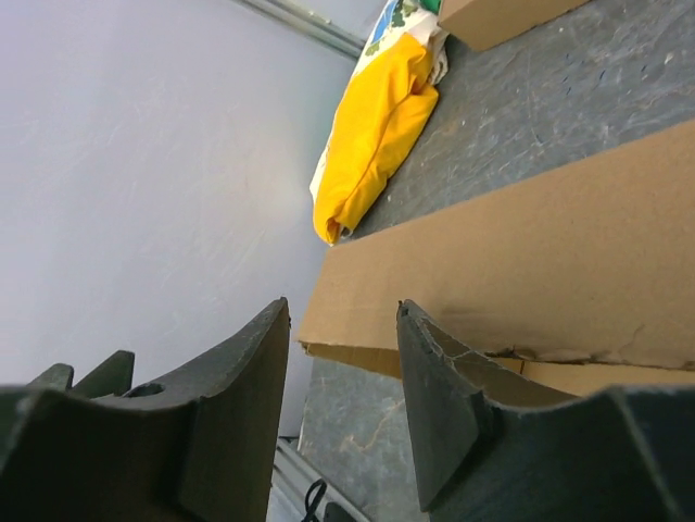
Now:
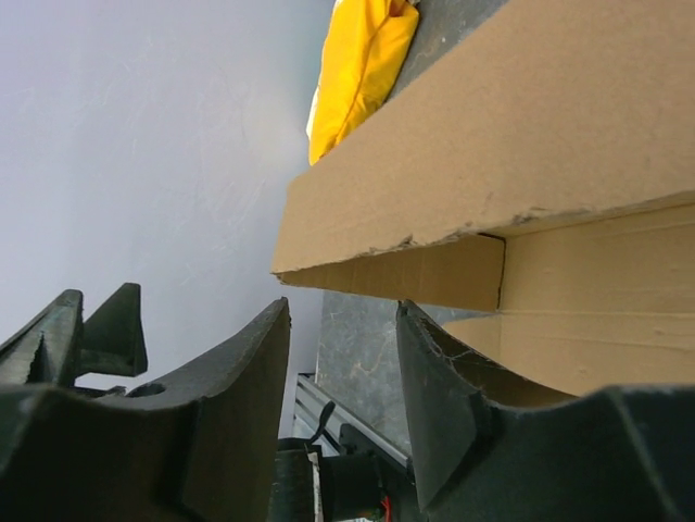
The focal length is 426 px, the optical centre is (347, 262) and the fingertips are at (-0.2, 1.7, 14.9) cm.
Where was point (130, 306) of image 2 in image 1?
[122, 376]
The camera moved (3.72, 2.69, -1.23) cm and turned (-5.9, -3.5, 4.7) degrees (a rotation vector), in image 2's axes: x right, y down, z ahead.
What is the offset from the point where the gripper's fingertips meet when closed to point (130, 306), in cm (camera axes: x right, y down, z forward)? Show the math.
Same point in image 1: (122, 376)
Lens distortion: small
Without the rotation = (122, 376) rotated by (5.9, 3.5, -4.7) degrees = (167, 344)
Shift in y = 344 - 306 = 38 px
Pixels from centre = 344 - 262 = 82 px
Depth = (focal length · move down - pixels from centre · move ahead) / shift = (426 · 2.69 - 82 · (-1.23)) / 38 = (1145.94 - (-100.86)) / 38 = 1246.8 / 38 = 32.8 cm
Right of the camera = (x - centre x) · depth / focal length = (130 - 347) · 32.8 / 426 = -16.7 cm
Down from the camera = (y - centre y) · depth / focal length = (306 - 262) · 32.8 / 426 = 3.4 cm
Offset = (right, down, depth) - fingertips = (-16.7, 3.4, 32.8) - (-0.2, 1.7, 14.9) = (-16.5, 1.7, 17.9) cm
Would the fingertips close on that exact spot? no
